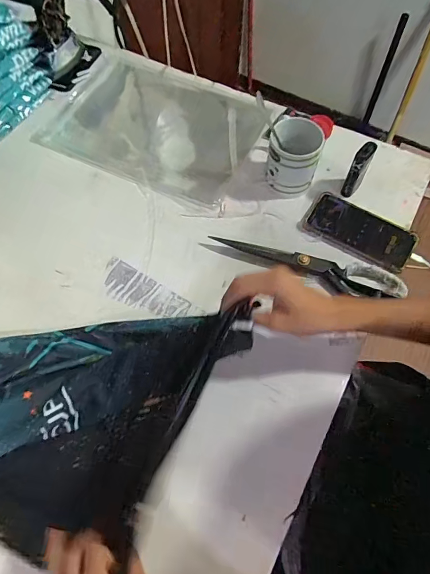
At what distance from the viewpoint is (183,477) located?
0.455 m

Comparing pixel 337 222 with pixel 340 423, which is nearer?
pixel 340 423

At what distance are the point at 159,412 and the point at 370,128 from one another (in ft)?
5.564

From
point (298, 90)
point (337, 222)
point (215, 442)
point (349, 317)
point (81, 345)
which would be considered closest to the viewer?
point (349, 317)

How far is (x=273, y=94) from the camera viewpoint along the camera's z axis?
214.2 cm

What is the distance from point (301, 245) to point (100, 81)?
556 millimetres

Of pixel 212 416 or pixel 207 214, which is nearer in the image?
pixel 212 416

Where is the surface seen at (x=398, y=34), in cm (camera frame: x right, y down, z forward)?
(69.7, -95.8, 145.4)

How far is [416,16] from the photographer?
1387 millimetres

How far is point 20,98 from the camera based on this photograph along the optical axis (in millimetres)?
704

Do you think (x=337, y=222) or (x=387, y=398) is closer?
(x=387, y=398)

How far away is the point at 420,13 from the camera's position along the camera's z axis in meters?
1.368

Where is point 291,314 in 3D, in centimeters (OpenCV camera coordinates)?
(8.4, 3.0, 41.8)

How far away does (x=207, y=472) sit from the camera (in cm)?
46.2

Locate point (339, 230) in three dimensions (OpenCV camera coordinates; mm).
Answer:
(194, -88, 597)

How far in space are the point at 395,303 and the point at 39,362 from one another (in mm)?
456

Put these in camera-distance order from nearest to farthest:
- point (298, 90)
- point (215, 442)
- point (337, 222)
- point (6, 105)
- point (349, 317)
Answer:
1. point (349, 317)
2. point (215, 442)
3. point (337, 222)
4. point (6, 105)
5. point (298, 90)

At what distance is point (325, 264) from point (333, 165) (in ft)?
0.678

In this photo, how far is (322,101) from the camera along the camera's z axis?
1.842 meters

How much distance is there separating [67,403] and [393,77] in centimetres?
191.6

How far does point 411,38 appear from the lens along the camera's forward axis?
149.2cm

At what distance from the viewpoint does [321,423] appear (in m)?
0.484

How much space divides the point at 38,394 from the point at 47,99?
1.859 ft
